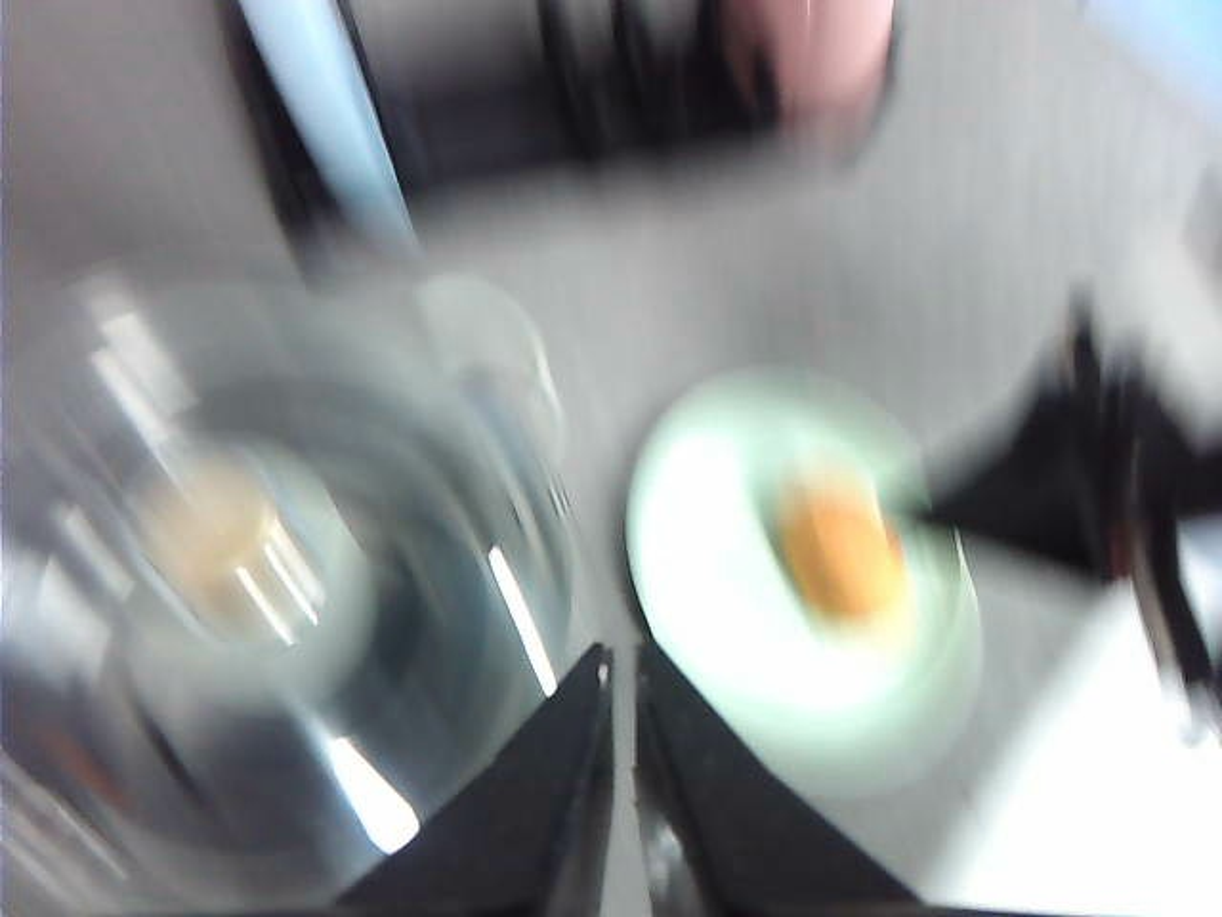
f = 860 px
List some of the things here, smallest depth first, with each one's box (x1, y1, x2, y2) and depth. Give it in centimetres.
light blue object: [241, 0, 416, 245], 38.4 cm
orange food piece: [781, 481, 909, 623], 48.4 cm
light green plate: [626, 369, 980, 797], 49.9 cm

